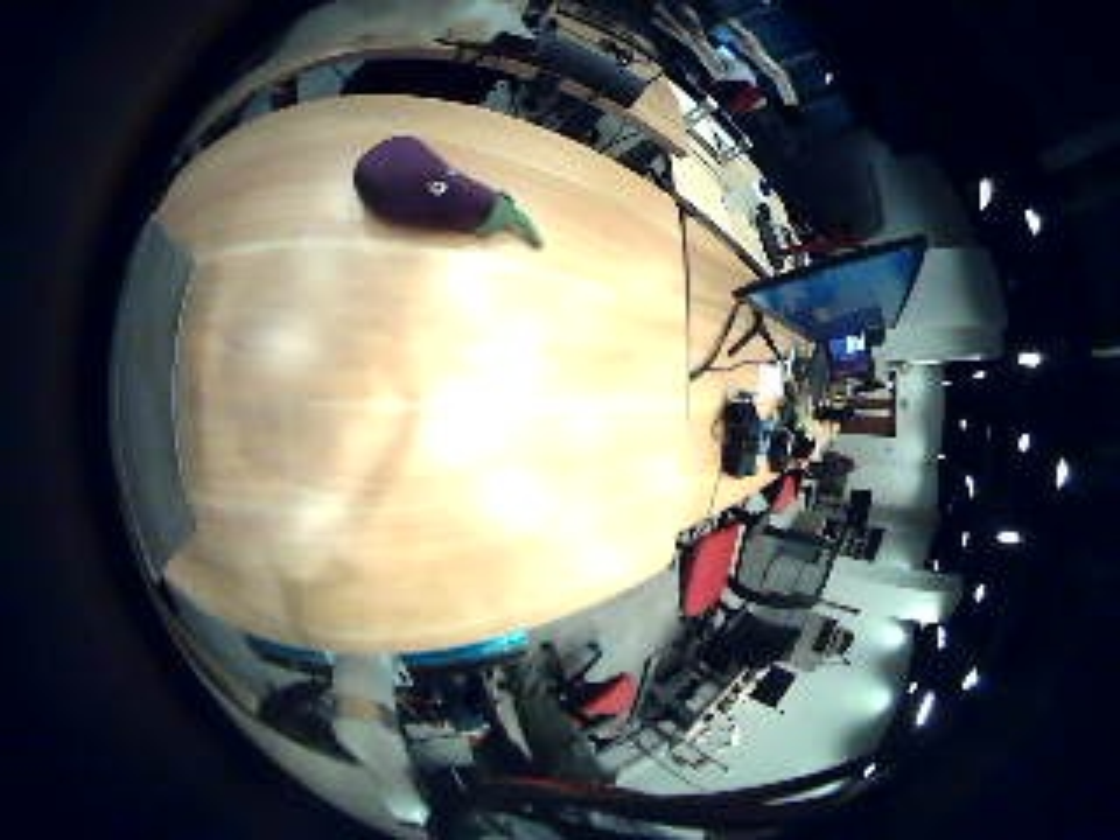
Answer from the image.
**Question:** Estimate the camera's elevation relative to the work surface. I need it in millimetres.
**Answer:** approximately 283 mm

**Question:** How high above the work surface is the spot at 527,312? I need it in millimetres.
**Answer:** approximately 0 mm

